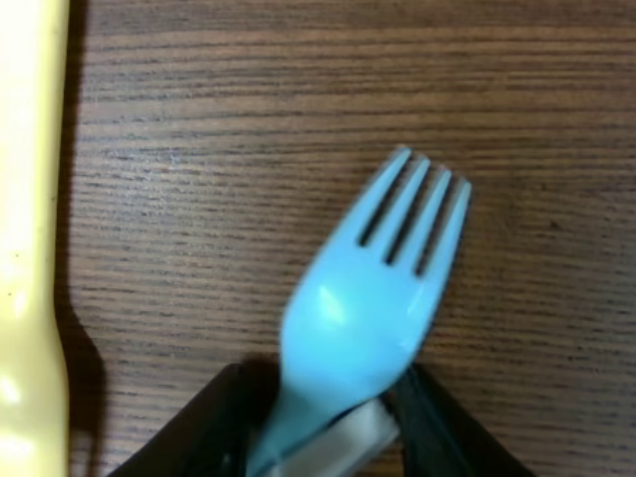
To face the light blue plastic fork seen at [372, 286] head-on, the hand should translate 1 cm to the right and 2 cm up.
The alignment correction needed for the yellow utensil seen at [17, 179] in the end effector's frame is 7 cm to the left and 4 cm up.
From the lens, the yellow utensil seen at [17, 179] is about 10 cm away.
